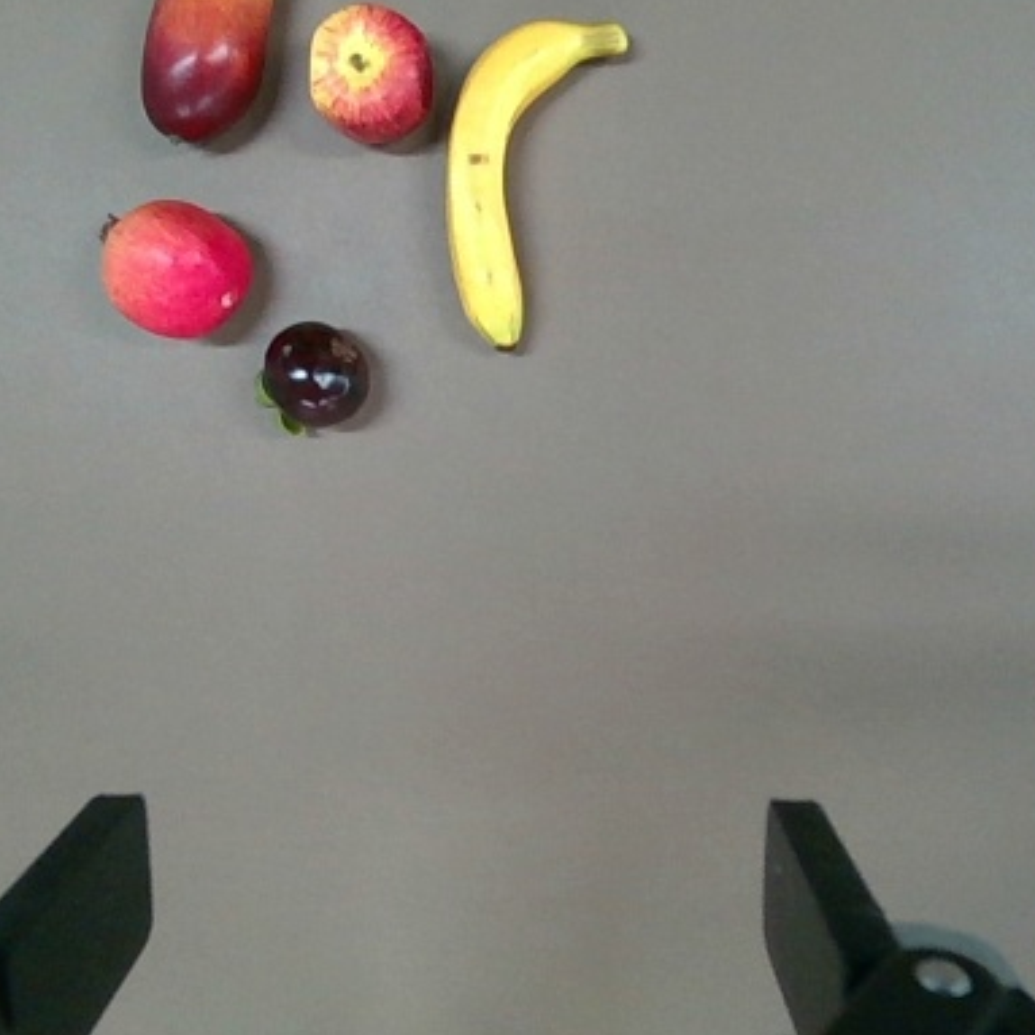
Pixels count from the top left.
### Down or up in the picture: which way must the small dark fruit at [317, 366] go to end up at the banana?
up

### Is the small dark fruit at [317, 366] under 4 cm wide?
no

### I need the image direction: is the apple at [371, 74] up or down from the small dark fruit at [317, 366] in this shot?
up

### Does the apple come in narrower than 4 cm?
no

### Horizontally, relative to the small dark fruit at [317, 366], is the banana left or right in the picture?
right

